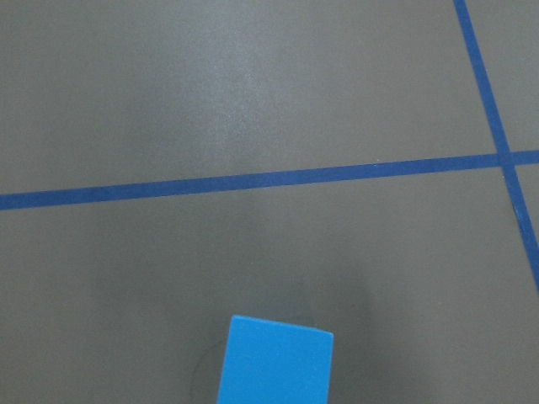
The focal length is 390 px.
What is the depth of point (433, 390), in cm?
22.9
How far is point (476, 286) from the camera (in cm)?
24.8
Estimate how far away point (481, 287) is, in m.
0.248
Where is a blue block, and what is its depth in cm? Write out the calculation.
Location: (278, 362)
Endpoints: (225, 359), (329, 372)
Size in pixels = √((329 − 225)² + (372 − 359)²) = 105 px
Actual size ≈ 4.7 cm
Depth = focal length × actual size / size in pixels = 390 × 4.7 / 105 = 17.5 cm
